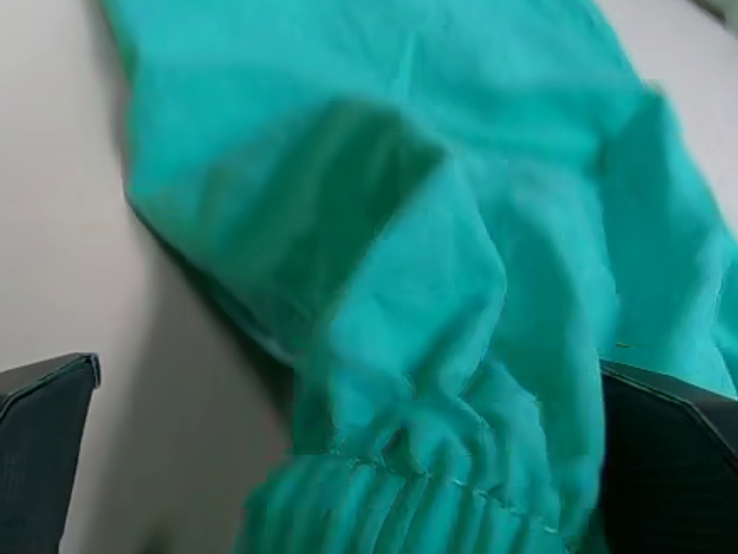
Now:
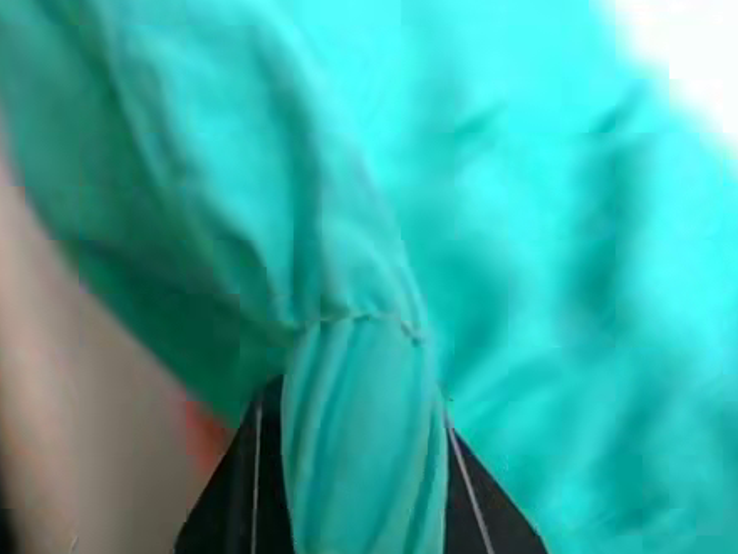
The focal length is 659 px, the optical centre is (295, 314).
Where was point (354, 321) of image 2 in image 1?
moved
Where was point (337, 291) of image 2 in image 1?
moved
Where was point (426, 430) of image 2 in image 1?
moved
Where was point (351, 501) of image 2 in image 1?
moved
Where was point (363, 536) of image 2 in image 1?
moved
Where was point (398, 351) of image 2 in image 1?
moved
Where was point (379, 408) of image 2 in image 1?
moved
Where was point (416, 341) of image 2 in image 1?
moved
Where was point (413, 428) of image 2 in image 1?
moved
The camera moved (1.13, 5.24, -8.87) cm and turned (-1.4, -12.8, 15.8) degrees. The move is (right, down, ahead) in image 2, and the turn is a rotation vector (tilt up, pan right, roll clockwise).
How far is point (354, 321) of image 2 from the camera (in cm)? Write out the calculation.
In image 1: it moved, so can't triangulate
Estimated depth ≈ 7.4 cm
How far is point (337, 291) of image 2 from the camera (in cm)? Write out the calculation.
In image 1: it moved, so can't triangulate
Estimated depth ≈ 7.9 cm
